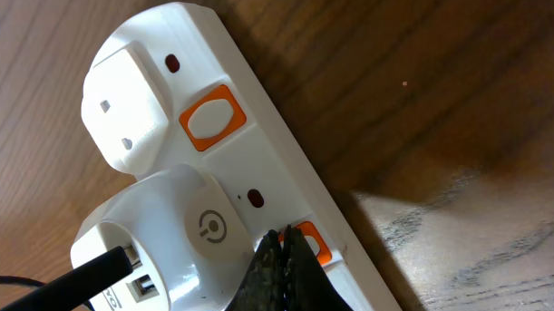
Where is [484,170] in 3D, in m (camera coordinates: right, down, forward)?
(0.062, 0.005, 0.088)

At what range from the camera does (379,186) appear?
0.104 metres

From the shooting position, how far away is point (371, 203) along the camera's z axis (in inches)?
4.23

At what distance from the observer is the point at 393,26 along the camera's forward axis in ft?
0.292

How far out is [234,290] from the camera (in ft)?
0.270

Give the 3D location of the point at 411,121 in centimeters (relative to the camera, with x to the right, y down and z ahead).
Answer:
(4.3, -1.1, 9.4)

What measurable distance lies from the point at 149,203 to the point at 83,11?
0.135m

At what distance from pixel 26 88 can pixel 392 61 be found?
23.9 centimetres

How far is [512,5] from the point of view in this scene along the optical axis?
7.6 centimetres

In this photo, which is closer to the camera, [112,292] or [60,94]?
[112,292]

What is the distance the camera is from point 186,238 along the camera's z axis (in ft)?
0.252

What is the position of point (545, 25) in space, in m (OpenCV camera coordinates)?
(0.067, -0.033, 0.074)

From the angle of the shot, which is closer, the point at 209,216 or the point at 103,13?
the point at 209,216

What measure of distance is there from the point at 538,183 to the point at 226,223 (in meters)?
0.089

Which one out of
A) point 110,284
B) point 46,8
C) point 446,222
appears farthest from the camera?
point 46,8

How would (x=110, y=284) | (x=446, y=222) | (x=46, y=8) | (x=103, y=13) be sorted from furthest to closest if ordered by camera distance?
(x=46, y=8) > (x=103, y=13) > (x=446, y=222) > (x=110, y=284)

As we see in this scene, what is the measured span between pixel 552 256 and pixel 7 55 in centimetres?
30.9

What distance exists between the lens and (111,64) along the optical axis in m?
0.109

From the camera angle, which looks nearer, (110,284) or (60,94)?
(110,284)

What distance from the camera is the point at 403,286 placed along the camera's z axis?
110mm

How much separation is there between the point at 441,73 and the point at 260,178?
0.064m

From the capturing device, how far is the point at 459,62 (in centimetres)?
8.4

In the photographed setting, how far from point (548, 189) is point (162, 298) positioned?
111mm
